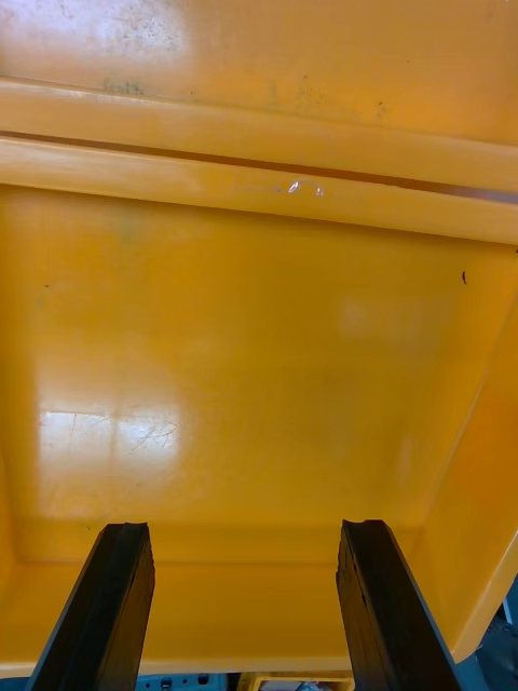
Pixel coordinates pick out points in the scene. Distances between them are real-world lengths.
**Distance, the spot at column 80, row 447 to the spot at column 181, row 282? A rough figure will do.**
13 cm

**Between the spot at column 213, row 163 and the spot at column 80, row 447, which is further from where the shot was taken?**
the spot at column 80, row 447

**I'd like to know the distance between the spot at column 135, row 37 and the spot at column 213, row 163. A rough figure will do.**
9 cm

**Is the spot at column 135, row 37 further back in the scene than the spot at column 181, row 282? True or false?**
false

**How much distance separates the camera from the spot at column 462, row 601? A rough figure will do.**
28 cm

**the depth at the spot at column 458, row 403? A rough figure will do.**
28 cm

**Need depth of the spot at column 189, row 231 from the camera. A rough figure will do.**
22 cm

